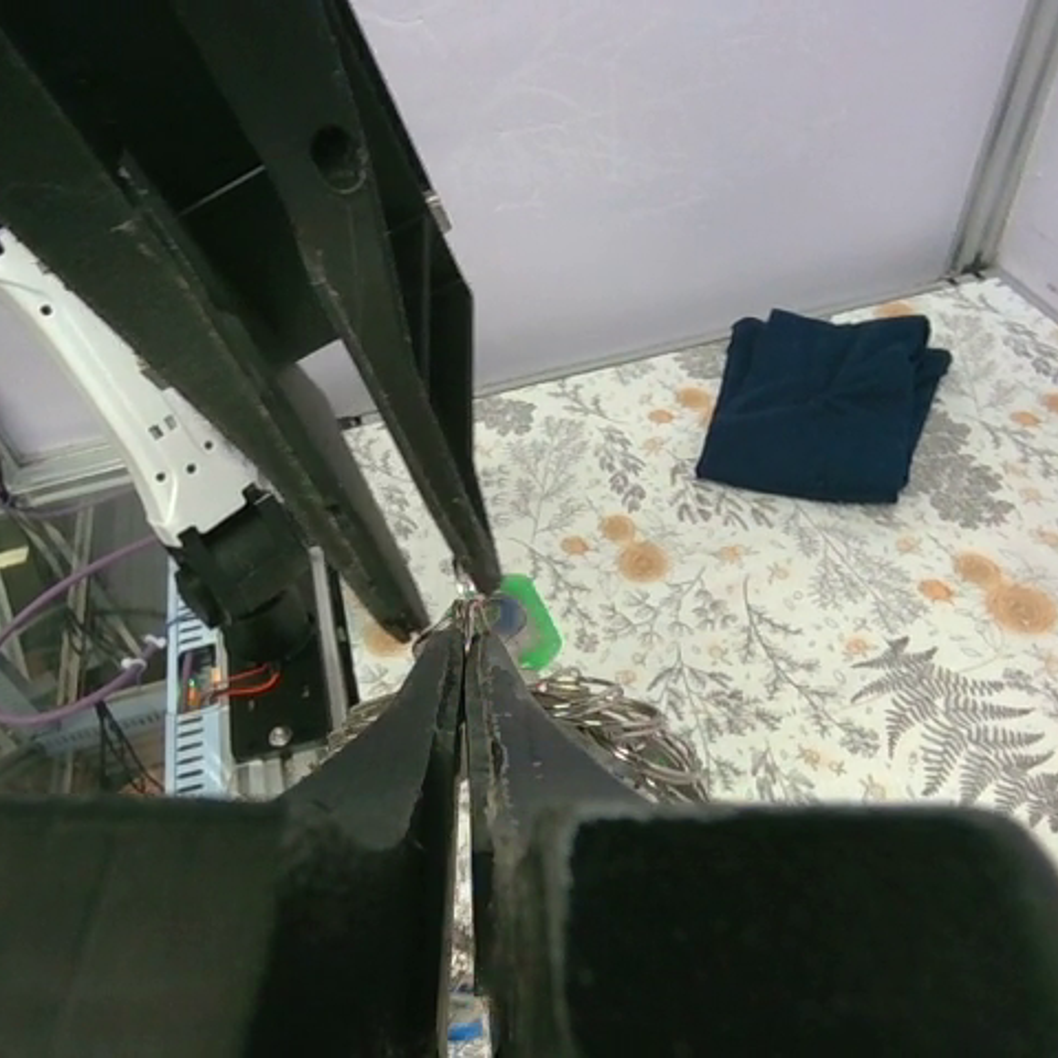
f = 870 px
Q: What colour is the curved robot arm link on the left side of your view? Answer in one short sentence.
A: The arm link is white.
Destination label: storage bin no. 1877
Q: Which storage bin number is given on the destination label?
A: Bin no. 1877
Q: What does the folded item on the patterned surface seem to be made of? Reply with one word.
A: Fabric
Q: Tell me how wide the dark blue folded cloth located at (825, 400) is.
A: Best guess: 17.1 cm.
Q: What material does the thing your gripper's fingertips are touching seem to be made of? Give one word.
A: Metal
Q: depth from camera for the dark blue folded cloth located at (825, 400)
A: Depth: 71.8 cm.
